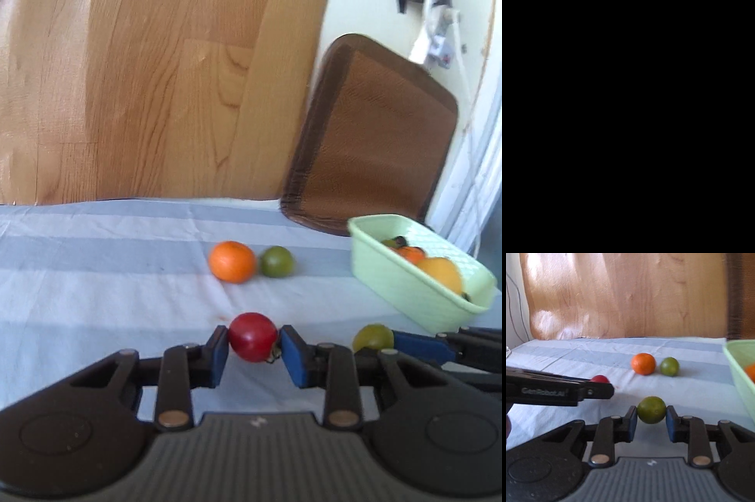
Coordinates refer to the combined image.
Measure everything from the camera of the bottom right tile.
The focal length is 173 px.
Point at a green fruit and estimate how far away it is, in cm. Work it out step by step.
Pixel: (652, 409)
Endpoints: (651, 395), (651, 424)
Size in the image = 424 - 395 = 29 px
Actual size: about 2.3 cm
Depth = focal length * actual size / size in the image = 173 * 2.3 / 29 = 13.7 cm
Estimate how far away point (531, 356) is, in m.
0.416
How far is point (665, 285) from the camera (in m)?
0.378
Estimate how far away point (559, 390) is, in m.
0.113
